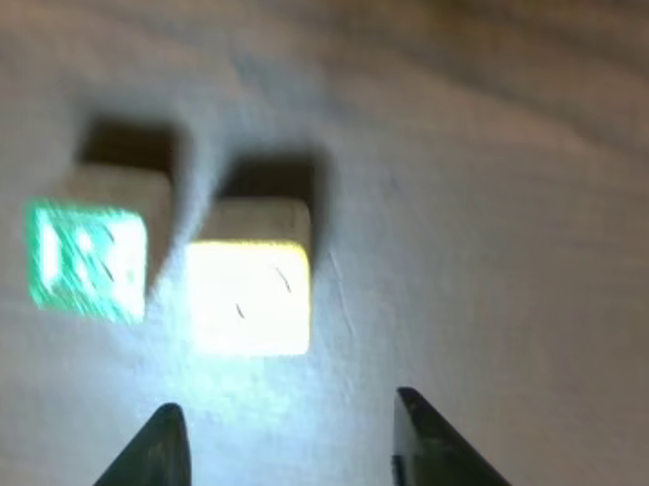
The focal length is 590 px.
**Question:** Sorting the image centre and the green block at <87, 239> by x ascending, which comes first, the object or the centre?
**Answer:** the object

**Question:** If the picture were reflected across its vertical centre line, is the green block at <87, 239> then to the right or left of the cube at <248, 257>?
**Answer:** right

